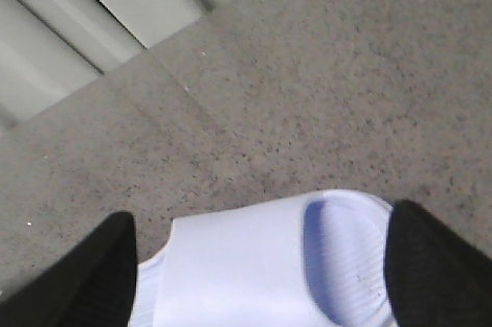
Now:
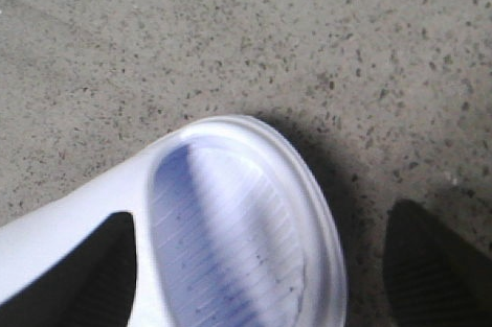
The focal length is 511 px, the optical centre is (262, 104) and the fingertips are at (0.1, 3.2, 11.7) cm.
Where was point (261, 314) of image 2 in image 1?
[353, 308]
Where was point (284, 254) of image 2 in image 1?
[377, 276]
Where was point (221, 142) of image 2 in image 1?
[351, 204]
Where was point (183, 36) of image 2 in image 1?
[329, 139]
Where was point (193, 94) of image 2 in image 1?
[327, 177]
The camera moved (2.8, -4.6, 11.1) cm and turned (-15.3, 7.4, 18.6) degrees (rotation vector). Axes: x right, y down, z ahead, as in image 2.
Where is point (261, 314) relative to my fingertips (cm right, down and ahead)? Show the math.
In image 1: (353, 308)
Lens distortion: small
With the camera's turn undone = (353, 308) rotated by (15.3, -7.4, -18.6) degrees = (318, 136)
Shift in y = 136 - 314 = -178 px
Pixels from centre = 136 - 104 = 32 px
Depth = (focal length * move down - pixels from centre * move ahead) / shift = (511 * (-4.6) - 32 * 11.1) / (-178) = (-2350.6 - 355.2) / (-178) = -2705.8 / (-178) = 15.2 cm
Right of the camera = (x - centre x) * depth / focal length = (261 - 262) * 15.2 / 511 = 0.0 cm
Down from the camera = (y - centre y) * depth / focal length = (314 - 104) * 15.2 / 511 = 6.2 cm
From the fingertips = (right, down, depth) - fingertips = (0.0, 6.2, 15.2) - (0.1, 3.2, 11.7) = (-0.1, 3.0, 3.5) cm
Between the fingers? no
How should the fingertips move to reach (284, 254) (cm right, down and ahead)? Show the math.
In image 1: (377, 276)
Lens distortion: small
With the camera's turn undone = (377, 276) rotated by (15.3, -7.4, -18.6) degrees = (331, 102)
Shift in y = 102 - 254 = -152 px
Pixels from centre = 102 - 104 = -2 px
Depth = (focal length * move down - pixels from centre * move ahead) / shift = (511 * (-4.6) - (-2) * 11.1) / (-152) = (-2350.6 - (-22.2)) / (-152) = -2328.4 / (-152) = 15.3 cm
Right of the camera = (x - centre x) * depth / focal length = (284 - 262) * 15.3 / 511 = 0.7 cm
Down from the camera = (y - centre y) * depth / focal length = (254 - 104) * 15.3 / 511 = 4.5 cm
From the fingertips = (right, down, depth) - fingertips = (0.7, 4.5, 15.3) - (0.1, 3.2, 11.7) = (0.6, 1.3, 3.6) cm
Between the fingers? no
